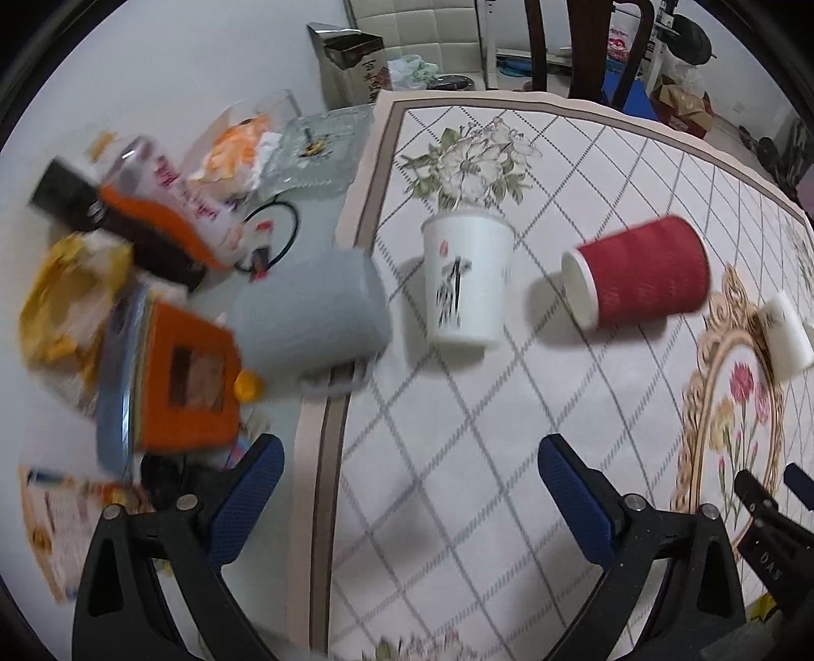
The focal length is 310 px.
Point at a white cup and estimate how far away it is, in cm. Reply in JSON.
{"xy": [466, 280], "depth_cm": 19.6}
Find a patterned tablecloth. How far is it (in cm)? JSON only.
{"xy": [509, 457], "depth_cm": 22.0}
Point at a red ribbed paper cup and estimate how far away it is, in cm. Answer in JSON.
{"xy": [641, 274], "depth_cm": 16.7}
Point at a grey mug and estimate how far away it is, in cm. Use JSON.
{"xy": [310, 320], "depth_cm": 19.3}
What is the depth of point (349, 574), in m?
0.217
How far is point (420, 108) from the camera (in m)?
0.322
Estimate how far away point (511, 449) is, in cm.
22.1
